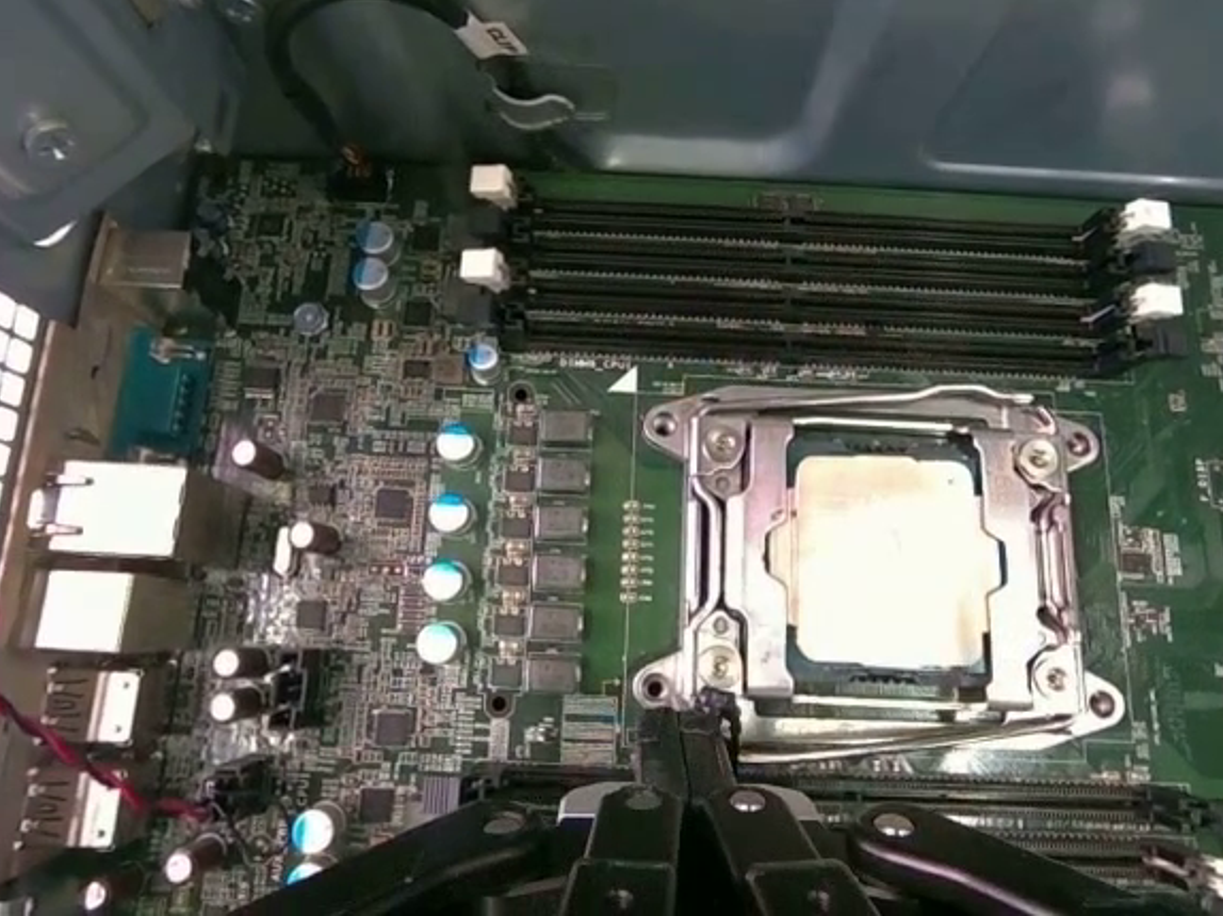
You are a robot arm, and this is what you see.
The physical width of the cpu comes out to 5 centimetres.
